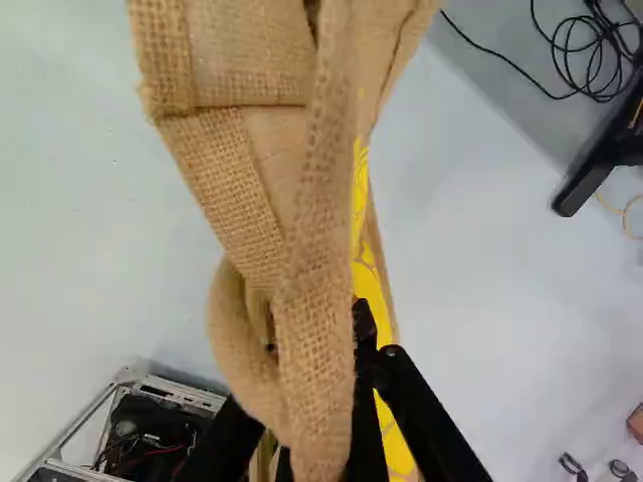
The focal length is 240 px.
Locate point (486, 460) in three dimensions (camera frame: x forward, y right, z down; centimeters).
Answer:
(92.8, 62.1, 83.1)

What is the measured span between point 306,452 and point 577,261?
43.22 inches

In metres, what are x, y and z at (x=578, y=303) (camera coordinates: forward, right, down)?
(0.826, 0.874, 0.184)

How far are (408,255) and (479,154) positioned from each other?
0.348m

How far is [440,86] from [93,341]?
1175 mm

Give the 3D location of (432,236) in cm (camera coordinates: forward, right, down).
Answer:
(71.0, 30.2, -4.4)

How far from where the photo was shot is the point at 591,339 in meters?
0.869

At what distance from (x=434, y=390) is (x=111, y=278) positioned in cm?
104.7

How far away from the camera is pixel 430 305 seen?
758 millimetres

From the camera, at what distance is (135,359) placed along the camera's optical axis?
0.681 metres

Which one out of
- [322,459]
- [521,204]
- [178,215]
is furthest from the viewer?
[521,204]

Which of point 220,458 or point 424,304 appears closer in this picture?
point 220,458

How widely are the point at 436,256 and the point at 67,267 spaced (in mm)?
1014

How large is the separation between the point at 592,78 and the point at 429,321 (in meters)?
0.873

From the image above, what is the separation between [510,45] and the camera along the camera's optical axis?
62.3 cm

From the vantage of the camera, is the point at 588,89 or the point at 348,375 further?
the point at 588,89

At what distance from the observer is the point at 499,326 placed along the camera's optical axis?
804 mm

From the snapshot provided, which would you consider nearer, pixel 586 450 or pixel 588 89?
pixel 588 89

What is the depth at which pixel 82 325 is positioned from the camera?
64.4 cm

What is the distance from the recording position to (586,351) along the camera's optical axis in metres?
0.878

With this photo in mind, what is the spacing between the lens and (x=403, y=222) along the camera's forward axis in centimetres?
69.1

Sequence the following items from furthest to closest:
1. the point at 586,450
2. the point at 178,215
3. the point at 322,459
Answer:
1. the point at 586,450
2. the point at 178,215
3. the point at 322,459

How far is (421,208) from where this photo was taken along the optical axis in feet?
2.257
